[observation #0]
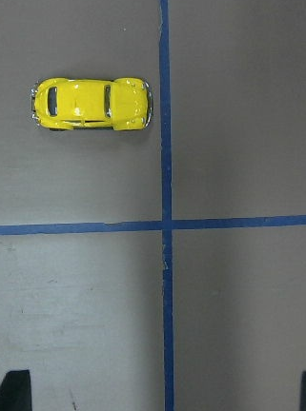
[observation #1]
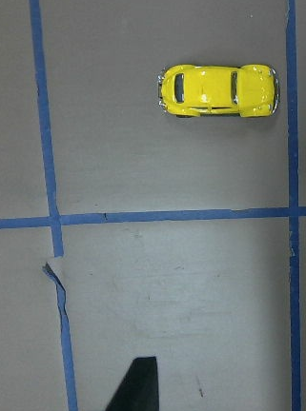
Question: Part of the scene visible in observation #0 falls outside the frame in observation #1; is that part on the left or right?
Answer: Right.

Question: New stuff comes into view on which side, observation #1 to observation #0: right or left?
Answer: Right.

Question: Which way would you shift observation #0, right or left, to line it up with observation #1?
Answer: Right.

